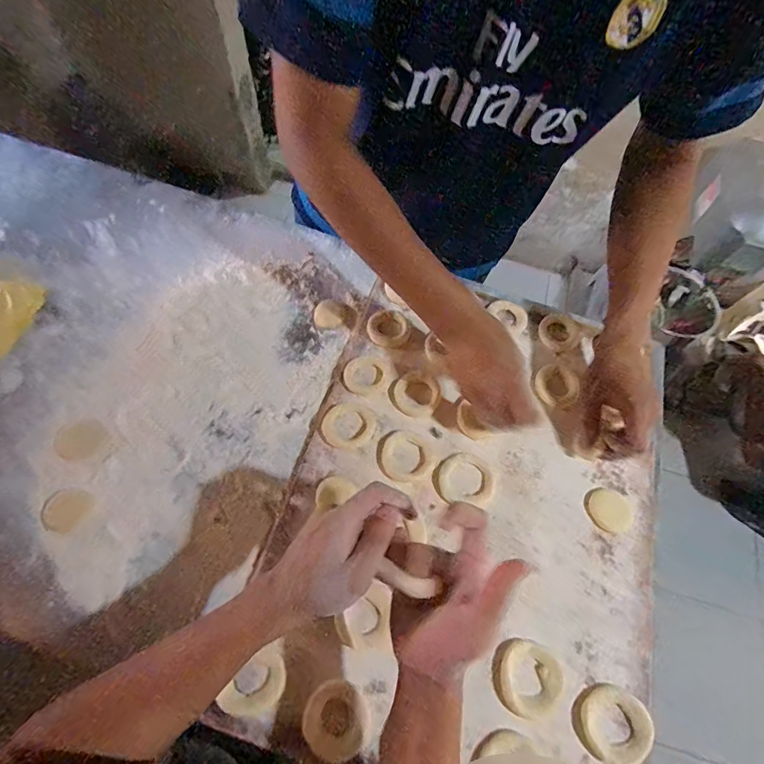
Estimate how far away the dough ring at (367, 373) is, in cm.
59.0
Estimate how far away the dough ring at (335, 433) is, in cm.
55.3
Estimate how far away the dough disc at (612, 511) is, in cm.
52.0
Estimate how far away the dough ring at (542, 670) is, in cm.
43.5
